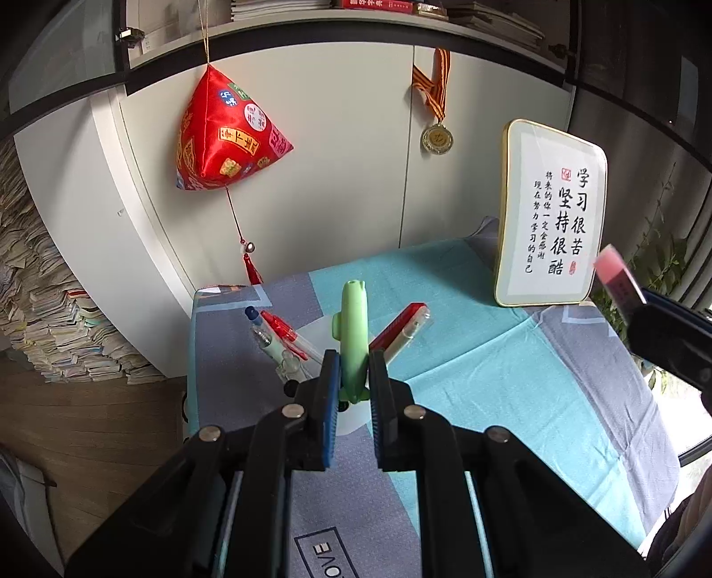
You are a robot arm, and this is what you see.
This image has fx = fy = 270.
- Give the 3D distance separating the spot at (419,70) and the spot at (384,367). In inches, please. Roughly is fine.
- 20 inches
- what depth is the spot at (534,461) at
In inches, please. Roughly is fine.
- 2 inches
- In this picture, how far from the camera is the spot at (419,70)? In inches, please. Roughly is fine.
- 14 inches
